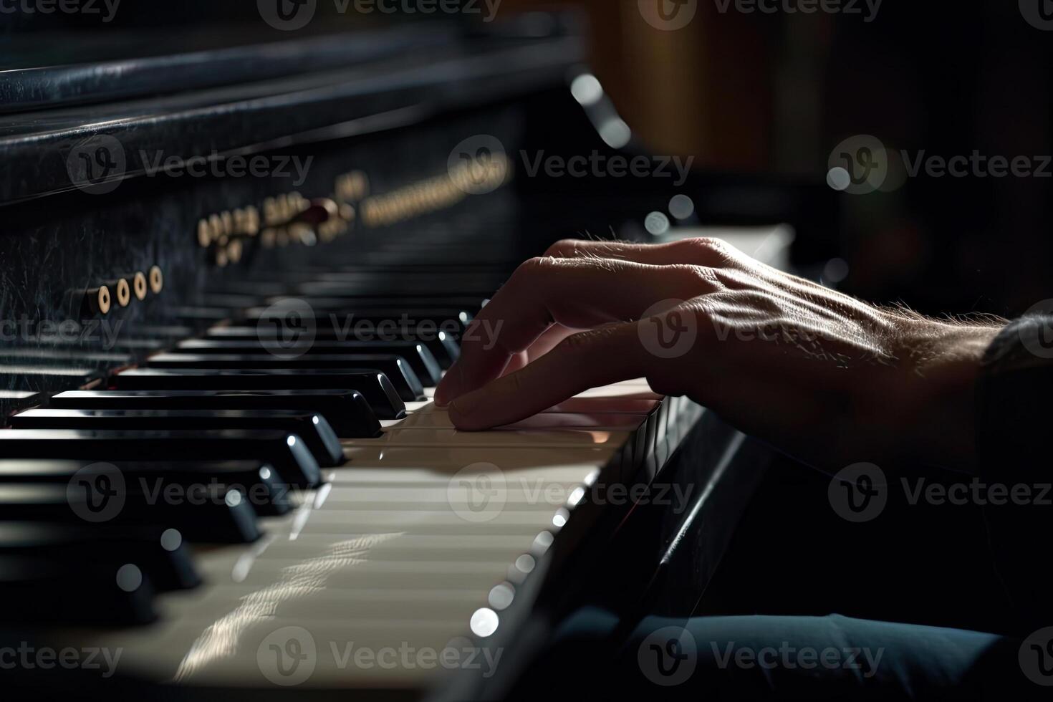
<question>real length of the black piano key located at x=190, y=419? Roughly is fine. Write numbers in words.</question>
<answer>Nine centimetres</answer>
